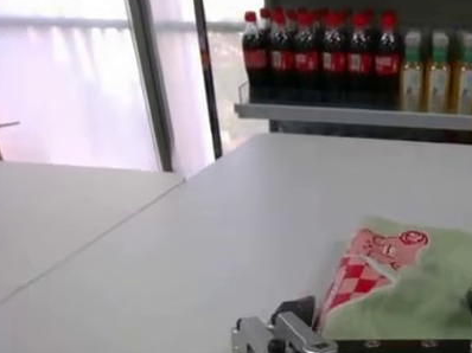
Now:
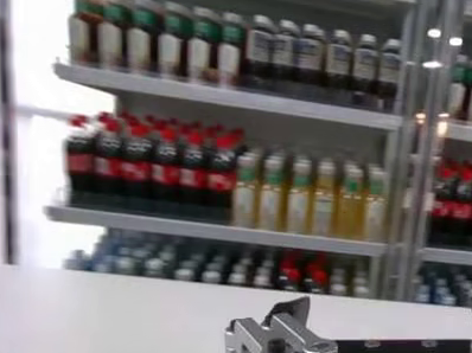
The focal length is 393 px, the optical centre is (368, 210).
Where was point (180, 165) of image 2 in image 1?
[348, 50]
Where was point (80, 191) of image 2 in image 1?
[258, 87]
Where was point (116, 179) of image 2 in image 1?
[290, 71]
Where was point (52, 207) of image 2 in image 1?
[237, 105]
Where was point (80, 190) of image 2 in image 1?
[258, 85]
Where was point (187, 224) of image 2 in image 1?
[359, 111]
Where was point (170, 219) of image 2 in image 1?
[342, 108]
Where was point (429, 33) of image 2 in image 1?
out of view
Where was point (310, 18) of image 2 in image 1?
out of view
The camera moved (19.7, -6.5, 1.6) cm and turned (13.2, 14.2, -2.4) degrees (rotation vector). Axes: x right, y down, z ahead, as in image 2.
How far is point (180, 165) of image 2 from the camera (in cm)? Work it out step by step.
Same point in image 1: (348, 50)
Lens distortion: small
Without the rotation = (348, 50) rotated by (-13.2, -14.2, 2.4) degrees = (256, 141)
Shift in x = 256 − 180 = 76 px
Pixels from centre = 256 − 368 = -112 px
Depth = (focal length × move right − pixels from centre × move ahead) / shift = (393 × 19.7 − (-112) × 1.6) / 76 = (7742.1 − (-179.2)) / 76 = 7921.3 / 76 = 104.2 cm
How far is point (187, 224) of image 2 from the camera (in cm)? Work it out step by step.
Same point in image 1: (359, 111)
Lens distortion: small
Without the rotation = (359, 111) rotated by (-13.2, -14.2, 2.4) degrees = (263, 200)
Shift in x = 263 − 187 = 76 px
Pixels from centre = 263 − 368 = -105 px
Depth = (focal length × move right − pixels from centre × move ahead) / shift = (393 × 19.7 − (-105) × 1.6) / 76 = (7742.1 − (-168)) / 76 = 7910.1 / 76 = 104.1 cm
